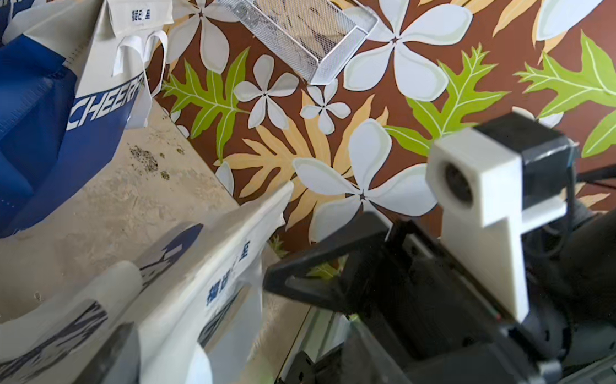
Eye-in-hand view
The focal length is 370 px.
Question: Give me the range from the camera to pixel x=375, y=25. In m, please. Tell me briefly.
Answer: Looks like 0.671 m.

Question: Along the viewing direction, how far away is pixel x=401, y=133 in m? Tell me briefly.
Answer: The camera is 0.701 m from pixel x=401, y=133.

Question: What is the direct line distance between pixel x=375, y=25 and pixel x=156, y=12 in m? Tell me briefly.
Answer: The distance is about 0.426 m.

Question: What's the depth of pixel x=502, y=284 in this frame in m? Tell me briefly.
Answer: About 0.201 m.

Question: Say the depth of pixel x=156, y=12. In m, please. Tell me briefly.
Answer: 0.373 m from the camera.

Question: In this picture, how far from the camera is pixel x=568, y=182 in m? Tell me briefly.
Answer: It's roughly 0.179 m from the lens.

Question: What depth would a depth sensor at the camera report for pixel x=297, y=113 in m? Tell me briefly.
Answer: Approximately 0.746 m.

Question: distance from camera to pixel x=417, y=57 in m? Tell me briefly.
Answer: I'd estimate 0.665 m.

